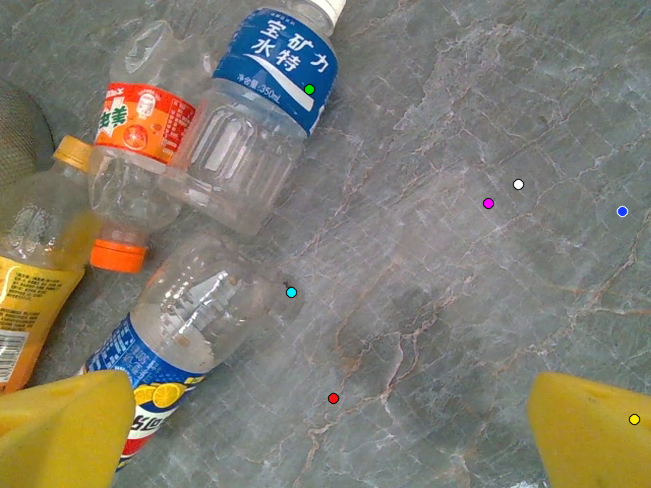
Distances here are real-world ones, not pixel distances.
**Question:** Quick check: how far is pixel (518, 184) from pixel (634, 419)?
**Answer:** ~18.8 cm

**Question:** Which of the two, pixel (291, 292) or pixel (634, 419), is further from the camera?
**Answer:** pixel (291, 292)

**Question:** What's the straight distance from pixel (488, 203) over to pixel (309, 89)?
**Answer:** ~12.4 cm

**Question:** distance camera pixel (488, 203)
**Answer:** ~23.6 cm

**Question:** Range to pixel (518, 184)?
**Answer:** ~23.5 cm

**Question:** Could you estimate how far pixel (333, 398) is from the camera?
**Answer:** ~23.7 cm

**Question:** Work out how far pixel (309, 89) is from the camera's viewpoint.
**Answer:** ~22.6 cm

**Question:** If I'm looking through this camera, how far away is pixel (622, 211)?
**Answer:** ~22.0 cm

